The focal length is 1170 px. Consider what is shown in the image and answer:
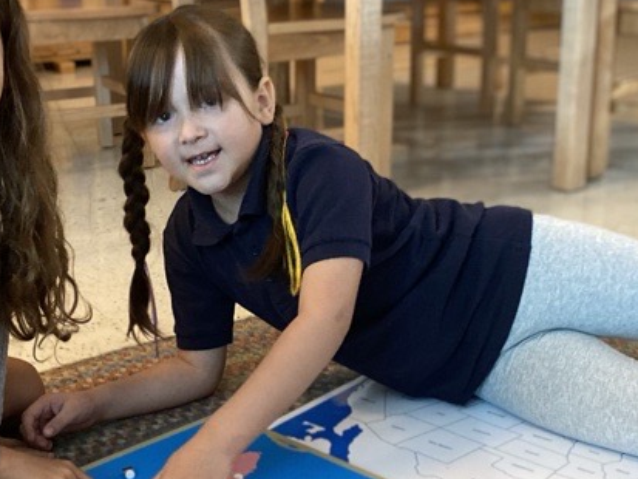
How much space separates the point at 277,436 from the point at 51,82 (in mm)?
1749

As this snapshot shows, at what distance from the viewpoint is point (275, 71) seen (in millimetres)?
2674

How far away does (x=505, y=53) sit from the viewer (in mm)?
3908

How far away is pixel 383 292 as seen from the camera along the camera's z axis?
1396mm

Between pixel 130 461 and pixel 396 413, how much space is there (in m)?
0.35

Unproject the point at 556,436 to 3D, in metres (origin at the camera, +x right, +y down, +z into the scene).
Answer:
(0.28, 0.24, 1.42)

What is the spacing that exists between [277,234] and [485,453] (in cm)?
36

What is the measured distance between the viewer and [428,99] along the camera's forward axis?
12.8 feet

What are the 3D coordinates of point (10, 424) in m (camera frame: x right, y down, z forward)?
(-0.39, 0.23, 1.46)

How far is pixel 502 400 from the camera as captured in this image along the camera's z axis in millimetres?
1462

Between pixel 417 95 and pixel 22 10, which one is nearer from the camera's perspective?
pixel 22 10

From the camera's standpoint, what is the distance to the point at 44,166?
50.3 inches

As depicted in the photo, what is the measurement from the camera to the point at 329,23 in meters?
2.65

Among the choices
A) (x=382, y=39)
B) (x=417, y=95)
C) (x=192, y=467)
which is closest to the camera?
(x=192, y=467)

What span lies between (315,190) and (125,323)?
2.45ft

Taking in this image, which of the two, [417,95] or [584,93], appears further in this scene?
[417,95]

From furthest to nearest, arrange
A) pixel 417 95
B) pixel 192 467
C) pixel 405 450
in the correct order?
pixel 417 95, pixel 405 450, pixel 192 467

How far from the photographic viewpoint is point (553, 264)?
1.43 m

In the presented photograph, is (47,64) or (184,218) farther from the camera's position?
(47,64)

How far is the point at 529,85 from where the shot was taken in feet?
13.4

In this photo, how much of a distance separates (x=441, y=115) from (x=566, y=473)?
2.40 m

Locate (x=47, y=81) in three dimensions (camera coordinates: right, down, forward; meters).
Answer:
(-0.67, -0.39, 2.88)

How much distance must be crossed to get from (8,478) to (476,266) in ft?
1.99
